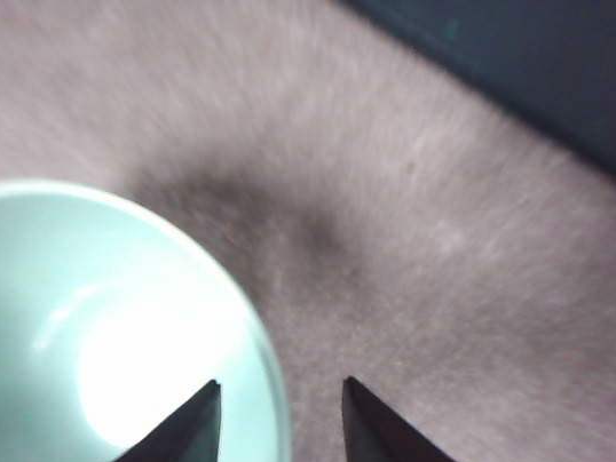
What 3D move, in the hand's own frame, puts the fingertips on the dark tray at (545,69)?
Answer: 2.9 inches right, 2.9 inches up, 2.1 inches forward
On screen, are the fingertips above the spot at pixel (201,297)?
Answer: no
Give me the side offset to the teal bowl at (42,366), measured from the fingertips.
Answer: 3.0 inches left
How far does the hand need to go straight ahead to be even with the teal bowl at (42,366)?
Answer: about 1.6 inches
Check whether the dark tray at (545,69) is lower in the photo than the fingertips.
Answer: no
